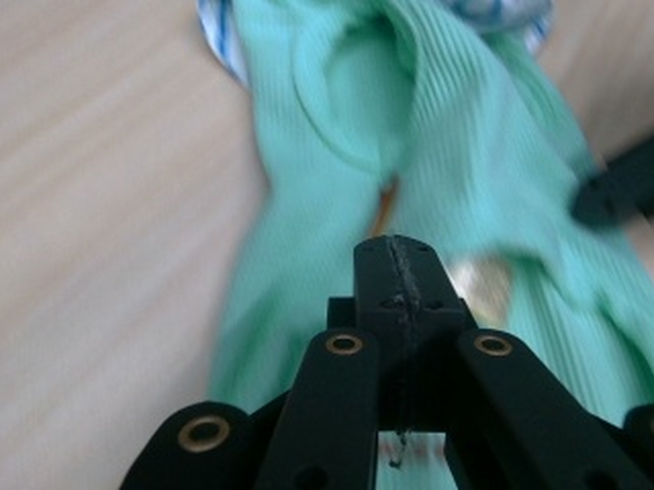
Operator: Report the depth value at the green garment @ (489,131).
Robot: roughly 14.6 cm
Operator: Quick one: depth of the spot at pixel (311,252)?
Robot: roughly 14.8 cm
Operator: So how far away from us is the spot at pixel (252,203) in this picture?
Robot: roughly 16.4 cm
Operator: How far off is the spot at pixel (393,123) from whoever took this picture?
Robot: roughly 17.1 cm
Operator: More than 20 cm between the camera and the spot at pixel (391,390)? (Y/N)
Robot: N
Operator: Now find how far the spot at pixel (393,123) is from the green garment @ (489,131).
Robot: roughly 3.9 cm
